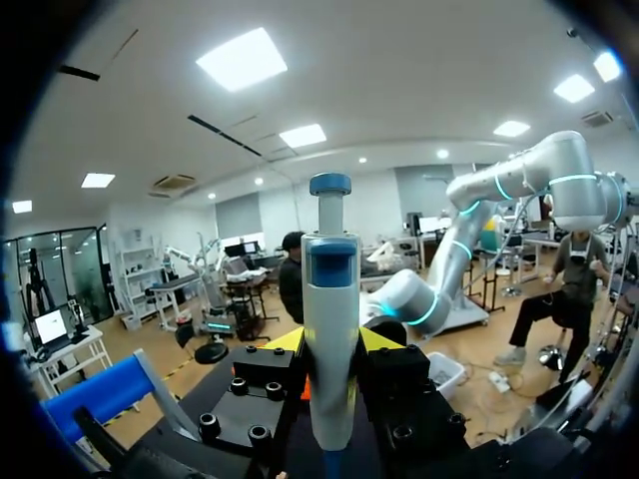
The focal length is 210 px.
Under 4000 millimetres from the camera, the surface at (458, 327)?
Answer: yes
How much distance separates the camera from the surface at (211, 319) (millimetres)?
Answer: It's roughly 2389 millimetres from the lens.
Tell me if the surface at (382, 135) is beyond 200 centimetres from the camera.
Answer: yes
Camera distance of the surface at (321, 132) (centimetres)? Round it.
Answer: It's roughly 273 centimetres from the lens.
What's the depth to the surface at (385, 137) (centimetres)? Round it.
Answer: About 324 centimetres from the camera.
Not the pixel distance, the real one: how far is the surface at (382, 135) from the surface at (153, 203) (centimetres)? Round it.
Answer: ~515 centimetres
